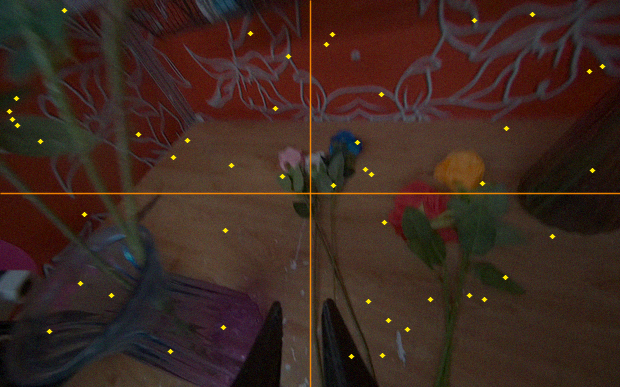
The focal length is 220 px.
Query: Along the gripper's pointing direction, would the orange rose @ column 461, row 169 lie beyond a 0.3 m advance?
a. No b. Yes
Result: a
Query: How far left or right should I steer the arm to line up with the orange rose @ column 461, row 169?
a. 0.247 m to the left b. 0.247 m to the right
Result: b
